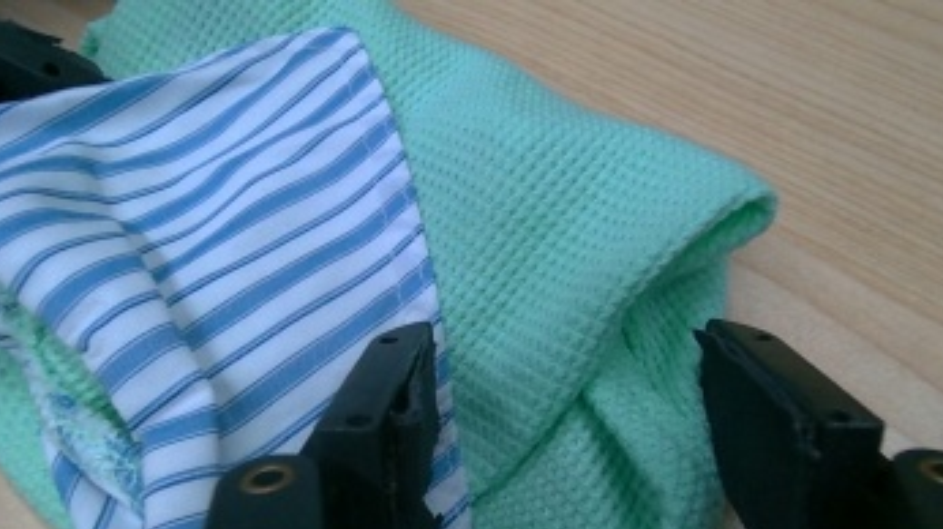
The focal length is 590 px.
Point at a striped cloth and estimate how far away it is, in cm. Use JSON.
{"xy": [183, 246], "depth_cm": 10.7}
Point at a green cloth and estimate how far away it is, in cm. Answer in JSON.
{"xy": [587, 216], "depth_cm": 9.7}
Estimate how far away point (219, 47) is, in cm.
13.2
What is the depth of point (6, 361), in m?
0.096
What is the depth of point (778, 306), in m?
0.120
